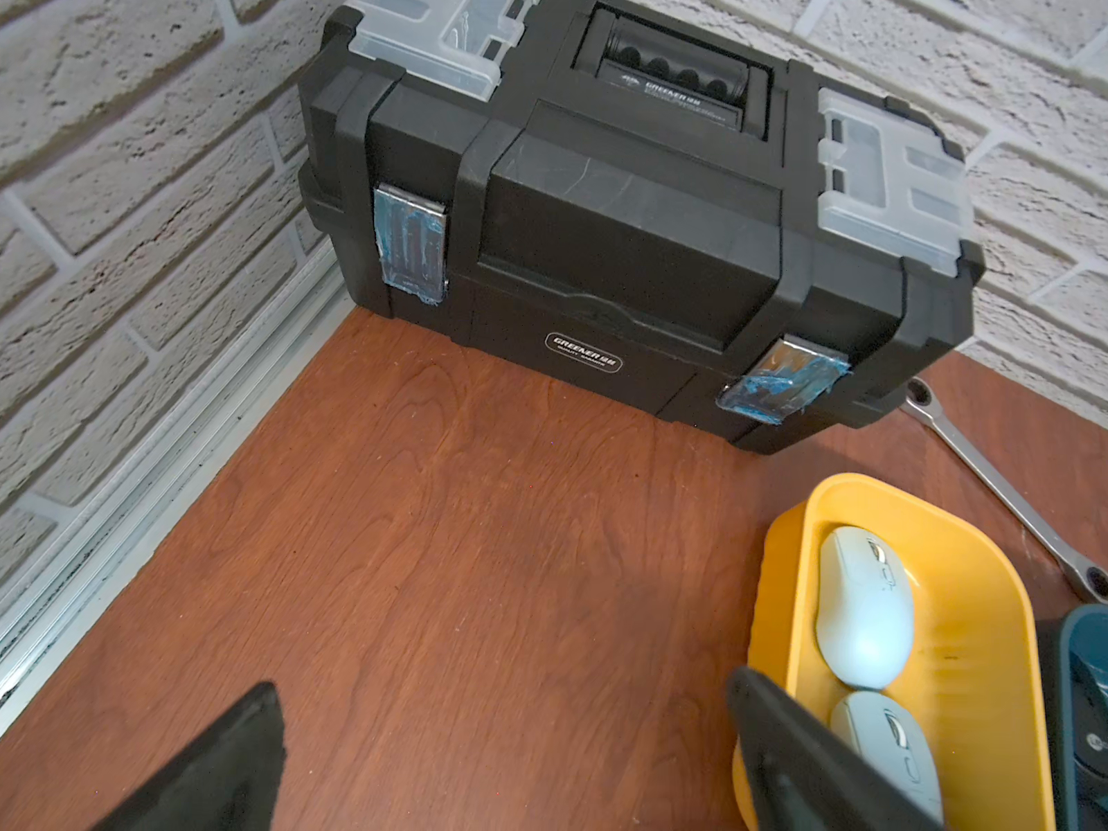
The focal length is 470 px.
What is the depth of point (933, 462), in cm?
44.1
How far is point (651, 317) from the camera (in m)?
0.306
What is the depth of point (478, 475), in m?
0.367
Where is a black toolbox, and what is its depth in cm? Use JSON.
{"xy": [591, 188], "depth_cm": 25.6}
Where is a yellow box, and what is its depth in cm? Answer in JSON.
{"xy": [969, 682], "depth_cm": 32.8}
